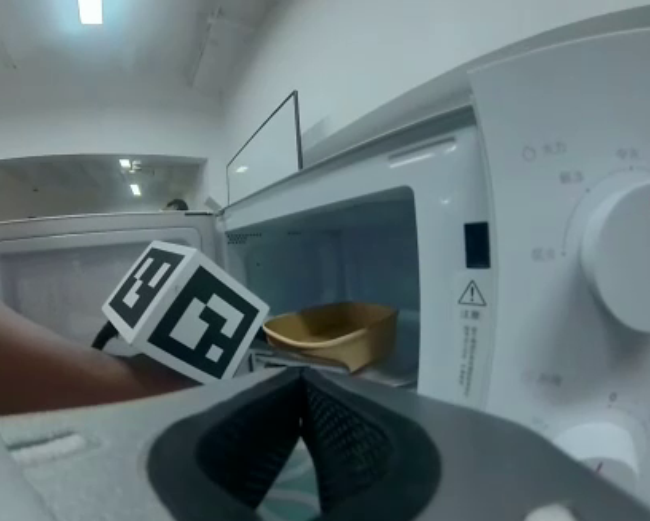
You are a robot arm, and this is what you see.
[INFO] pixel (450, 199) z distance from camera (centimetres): 11.9
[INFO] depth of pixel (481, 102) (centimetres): 8.1
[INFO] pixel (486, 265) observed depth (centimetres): 11.0
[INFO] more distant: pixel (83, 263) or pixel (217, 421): pixel (83, 263)
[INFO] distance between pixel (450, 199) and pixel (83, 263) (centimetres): 38.7
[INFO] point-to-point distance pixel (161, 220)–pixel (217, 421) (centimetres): 30.1
